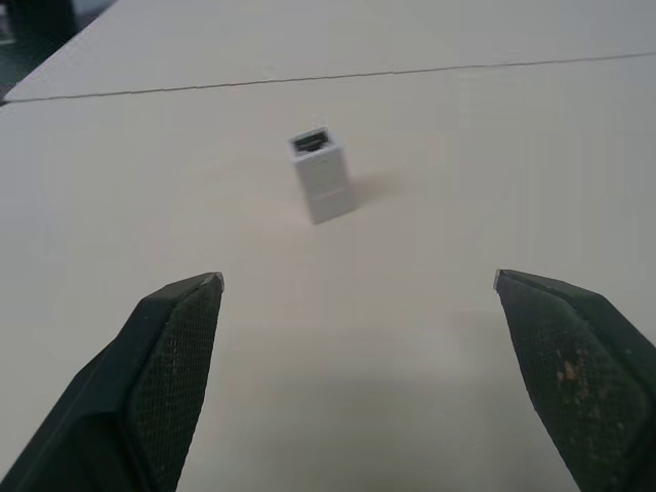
the white coupler seen at column 321, row 174 to point column 359, row 235 straight line ... 29mm
point column 160, row 380 depth (from camera) ... 64mm
lens-to-point column 203, row 380 distance ... 87mm
camera range gap point column 370, row 186 over the white coupler seen at column 321, row 174 ... 29mm
point column 200, row 309-point column 359, row 235 closer to camera ... point column 200, row 309
Euclidean point column 160, row 380–point column 203, row 380 ... 24mm
